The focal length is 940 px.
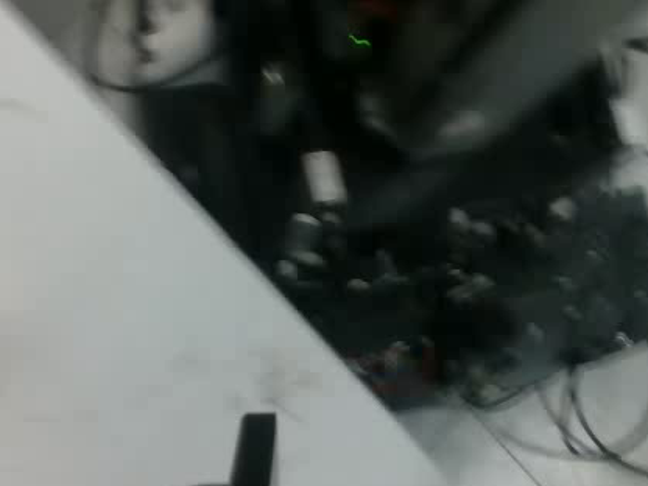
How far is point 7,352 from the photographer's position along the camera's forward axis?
433mm

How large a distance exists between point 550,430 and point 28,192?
1.03 meters

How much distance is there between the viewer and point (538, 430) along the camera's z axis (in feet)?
4.36

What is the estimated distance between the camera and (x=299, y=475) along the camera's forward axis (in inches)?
17.68

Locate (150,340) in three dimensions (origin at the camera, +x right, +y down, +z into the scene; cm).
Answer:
(-8.3, 4.6, 44.7)

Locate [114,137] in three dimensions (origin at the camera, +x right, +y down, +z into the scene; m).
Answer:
(-0.102, -0.051, 0.463)

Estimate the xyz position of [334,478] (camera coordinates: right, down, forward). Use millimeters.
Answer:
(5, 114, 452)

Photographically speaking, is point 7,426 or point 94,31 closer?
point 7,426

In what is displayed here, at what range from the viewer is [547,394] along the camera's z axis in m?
1.34

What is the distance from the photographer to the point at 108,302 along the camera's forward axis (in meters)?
0.45

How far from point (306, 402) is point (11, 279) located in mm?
150

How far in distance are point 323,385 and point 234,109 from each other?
53.7 centimetres

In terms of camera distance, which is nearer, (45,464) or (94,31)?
(45,464)

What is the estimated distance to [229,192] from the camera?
36.73 inches

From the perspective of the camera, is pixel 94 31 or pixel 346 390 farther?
pixel 94 31

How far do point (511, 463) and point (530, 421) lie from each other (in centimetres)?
6.7

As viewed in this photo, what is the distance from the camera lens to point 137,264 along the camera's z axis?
0.45m

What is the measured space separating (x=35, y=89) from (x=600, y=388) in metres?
1.06

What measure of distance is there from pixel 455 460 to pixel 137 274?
3.040ft

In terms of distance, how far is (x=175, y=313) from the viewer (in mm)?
452

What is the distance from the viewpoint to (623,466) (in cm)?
133.9
